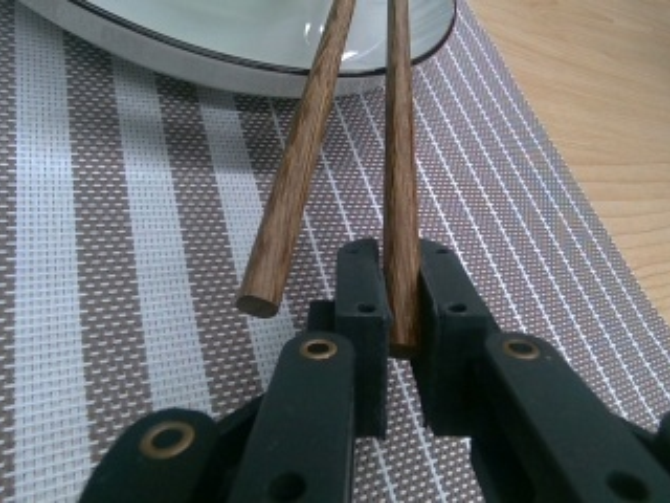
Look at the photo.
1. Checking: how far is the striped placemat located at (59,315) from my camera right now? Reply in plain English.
The striped placemat located at (59,315) sits about 93 mm away.
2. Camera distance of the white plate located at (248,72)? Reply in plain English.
Around 109 mm.
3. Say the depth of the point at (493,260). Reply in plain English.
Estimated at 155 mm.
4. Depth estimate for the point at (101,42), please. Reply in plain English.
The point at (101,42) sits about 106 mm away.
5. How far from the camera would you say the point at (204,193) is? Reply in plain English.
Close to 122 mm.
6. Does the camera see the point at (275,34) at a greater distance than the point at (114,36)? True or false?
true
